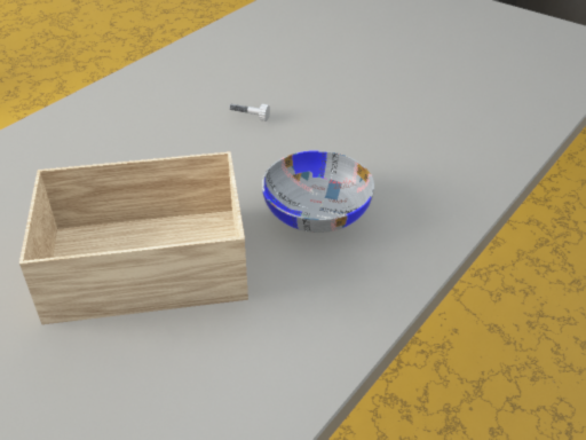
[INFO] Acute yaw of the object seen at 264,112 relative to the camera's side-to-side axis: 18 degrees
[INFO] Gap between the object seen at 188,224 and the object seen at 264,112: 195 millimeters
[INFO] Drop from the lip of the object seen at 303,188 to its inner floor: 43 millimeters
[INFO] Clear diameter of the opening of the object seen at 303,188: 128 millimeters
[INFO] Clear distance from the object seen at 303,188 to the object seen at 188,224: 33 millimeters
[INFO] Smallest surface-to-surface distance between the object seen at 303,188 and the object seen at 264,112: 148 millimeters
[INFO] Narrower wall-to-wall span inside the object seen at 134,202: 143 millimeters
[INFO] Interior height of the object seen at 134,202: 85 millimeters
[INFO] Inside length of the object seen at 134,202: 207 millimeters
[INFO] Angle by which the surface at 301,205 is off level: 0 degrees
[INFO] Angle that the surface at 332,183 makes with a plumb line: 52 degrees
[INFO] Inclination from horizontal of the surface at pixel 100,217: 90 degrees
